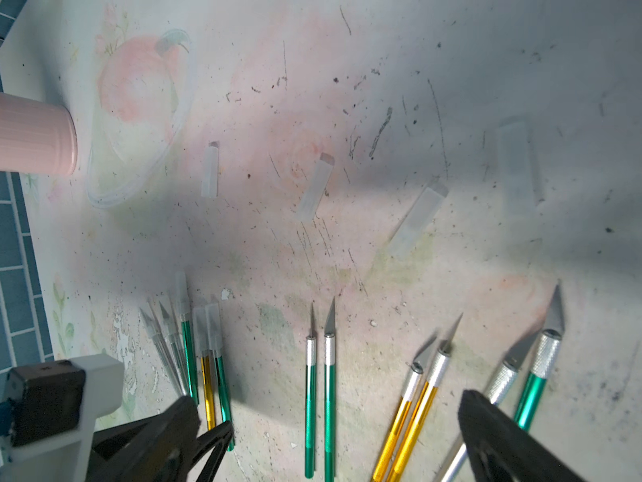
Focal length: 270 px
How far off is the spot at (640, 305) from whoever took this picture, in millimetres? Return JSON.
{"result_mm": 118}

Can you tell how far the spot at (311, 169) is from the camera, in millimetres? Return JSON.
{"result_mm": 195}

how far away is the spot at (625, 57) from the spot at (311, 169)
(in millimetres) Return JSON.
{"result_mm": 157}

